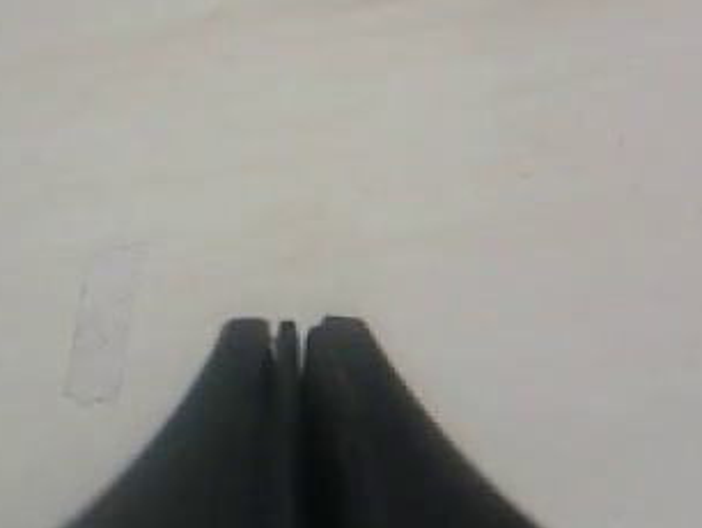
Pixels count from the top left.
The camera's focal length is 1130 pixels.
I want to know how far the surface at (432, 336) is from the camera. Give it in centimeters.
The camera is 36.7 centimeters from the surface at (432, 336).
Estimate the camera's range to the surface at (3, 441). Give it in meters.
The surface at (3, 441) sits about 0.357 meters away.
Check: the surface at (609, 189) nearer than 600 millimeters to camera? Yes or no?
yes
